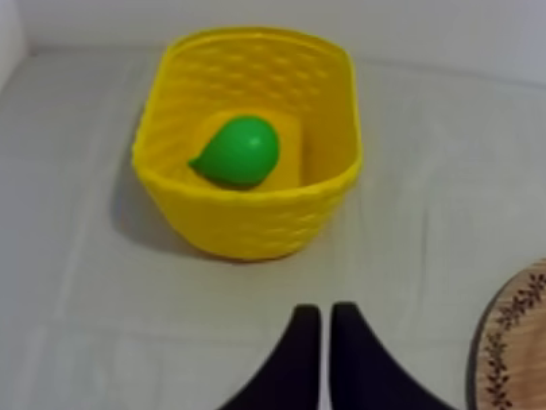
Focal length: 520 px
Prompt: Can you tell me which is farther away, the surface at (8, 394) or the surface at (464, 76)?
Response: The surface at (464, 76).

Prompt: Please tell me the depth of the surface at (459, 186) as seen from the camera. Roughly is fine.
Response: 0.56 m.

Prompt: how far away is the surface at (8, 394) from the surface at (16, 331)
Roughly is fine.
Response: 0.07 m.

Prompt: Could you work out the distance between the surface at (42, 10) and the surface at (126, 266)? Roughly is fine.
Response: 0.44 m.

